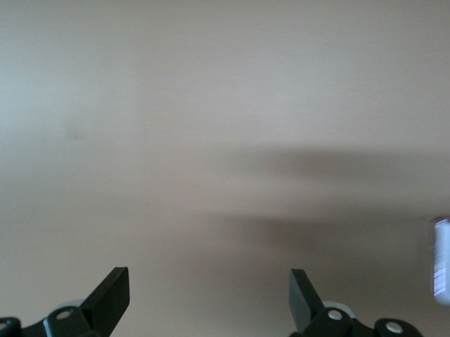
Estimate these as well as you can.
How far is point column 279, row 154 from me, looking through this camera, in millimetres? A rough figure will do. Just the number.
302
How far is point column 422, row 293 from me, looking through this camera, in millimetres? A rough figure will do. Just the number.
289
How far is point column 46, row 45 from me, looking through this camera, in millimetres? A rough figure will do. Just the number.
356
